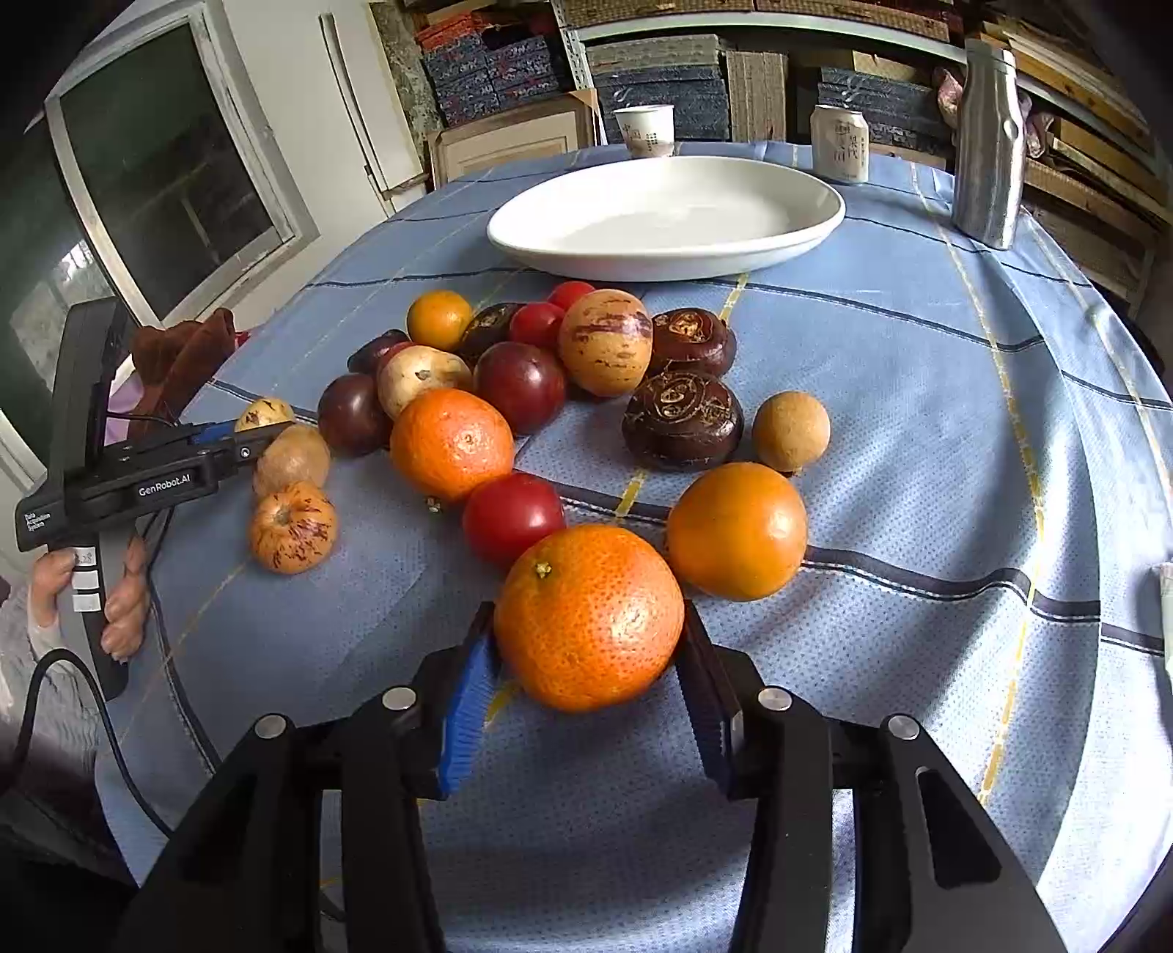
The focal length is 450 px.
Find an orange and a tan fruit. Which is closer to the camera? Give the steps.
Orange: at (588, 620), depth: about 9.1 cm
Tan fruit: at (605, 336), depth: about 15.9 cm
Comparison: 9.1 < 15.9
Closer to the camera: orange
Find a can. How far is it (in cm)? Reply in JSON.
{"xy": [849, 157], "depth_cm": 30.7}
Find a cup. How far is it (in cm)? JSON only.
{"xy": [649, 130], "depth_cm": 38.8}
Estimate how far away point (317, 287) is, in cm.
41.4
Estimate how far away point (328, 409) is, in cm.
18.4
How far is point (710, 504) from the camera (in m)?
0.113
